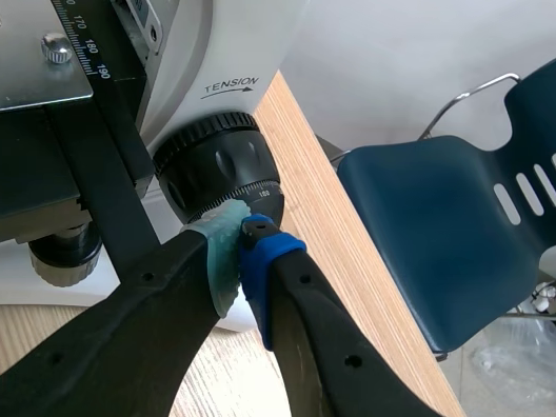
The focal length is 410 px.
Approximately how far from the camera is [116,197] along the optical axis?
0.389ft

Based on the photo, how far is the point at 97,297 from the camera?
23.2 centimetres

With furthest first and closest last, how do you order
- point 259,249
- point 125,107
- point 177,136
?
point 177,136 > point 125,107 > point 259,249

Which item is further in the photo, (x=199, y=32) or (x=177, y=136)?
(x=177, y=136)

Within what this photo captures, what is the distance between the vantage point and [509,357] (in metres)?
1.371

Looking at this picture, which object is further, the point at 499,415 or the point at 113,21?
the point at 499,415

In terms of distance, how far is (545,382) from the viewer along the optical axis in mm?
1416

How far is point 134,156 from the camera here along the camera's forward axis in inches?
5.00

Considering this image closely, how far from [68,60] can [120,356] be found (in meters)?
0.100

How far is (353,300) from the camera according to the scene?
36.0cm

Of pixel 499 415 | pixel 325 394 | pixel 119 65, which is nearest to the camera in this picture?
pixel 325 394

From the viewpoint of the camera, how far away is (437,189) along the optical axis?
0.937m

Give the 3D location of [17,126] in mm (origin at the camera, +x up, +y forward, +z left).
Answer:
(23, 114, 73)

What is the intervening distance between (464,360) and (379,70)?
982mm

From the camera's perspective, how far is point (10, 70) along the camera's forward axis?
119 mm

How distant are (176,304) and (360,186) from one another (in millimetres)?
767

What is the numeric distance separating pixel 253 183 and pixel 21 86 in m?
0.092

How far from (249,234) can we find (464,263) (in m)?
0.875

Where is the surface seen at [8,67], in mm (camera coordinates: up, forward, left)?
(41, 119, 78)

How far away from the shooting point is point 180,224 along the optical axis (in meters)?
0.250

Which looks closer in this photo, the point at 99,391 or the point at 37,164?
the point at 99,391

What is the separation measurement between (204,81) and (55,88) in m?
0.055

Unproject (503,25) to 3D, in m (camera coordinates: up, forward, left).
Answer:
(0.396, 0.893, -0.489)
